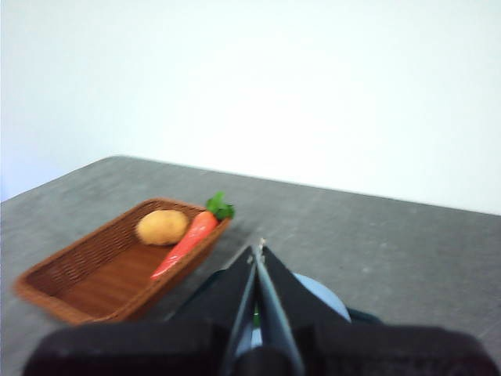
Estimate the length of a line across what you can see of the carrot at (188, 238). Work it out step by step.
Real size ≈ 13.7 cm
Endpoints: (150, 277), (212, 215)
Size in pixels = sqrt((212 - 150)^2 + (277 - 215)^2) = 88 px
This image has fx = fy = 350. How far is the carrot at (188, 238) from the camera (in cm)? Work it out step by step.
Depth = focal length * real size / size in pixels = 350 * 13.7 / 88 = 54.5 cm
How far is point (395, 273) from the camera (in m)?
0.557
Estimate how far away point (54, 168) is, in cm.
120.8
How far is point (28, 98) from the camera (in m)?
1.111
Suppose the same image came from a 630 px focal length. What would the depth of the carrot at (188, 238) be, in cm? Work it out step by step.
Depth = focal length * real size / size in pixels = 630 * 13.7 / 88 = 98.1 cm
